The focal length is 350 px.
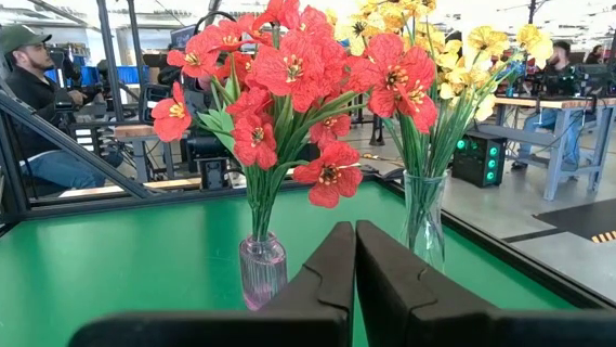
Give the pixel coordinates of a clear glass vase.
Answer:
(424, 217)

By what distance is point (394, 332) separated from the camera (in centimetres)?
6.6

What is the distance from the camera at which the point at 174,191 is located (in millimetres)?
725

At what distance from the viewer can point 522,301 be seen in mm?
374

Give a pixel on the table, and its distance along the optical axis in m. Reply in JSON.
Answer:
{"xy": [110, 241], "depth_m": 0.548}

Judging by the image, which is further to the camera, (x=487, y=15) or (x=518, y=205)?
(x=487, y=15)

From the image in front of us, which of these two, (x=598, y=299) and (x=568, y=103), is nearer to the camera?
(x=598, y=299)

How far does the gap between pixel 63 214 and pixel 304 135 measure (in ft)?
1.998

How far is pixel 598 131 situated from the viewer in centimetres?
292.7

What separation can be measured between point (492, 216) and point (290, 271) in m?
2.524

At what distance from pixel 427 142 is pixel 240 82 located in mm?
194

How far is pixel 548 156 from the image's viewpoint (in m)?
3.314

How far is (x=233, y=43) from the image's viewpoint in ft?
0.797

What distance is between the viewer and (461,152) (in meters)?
3.370

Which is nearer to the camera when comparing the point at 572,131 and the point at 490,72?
the point at 490,72

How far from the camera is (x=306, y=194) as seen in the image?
2.415 feet

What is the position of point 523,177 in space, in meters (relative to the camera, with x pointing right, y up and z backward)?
(2.109, -0.037, -3.375)

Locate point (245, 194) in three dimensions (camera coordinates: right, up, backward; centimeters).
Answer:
(-13.2, -4.5, -74.5)

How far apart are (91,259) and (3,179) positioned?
0.278 metres
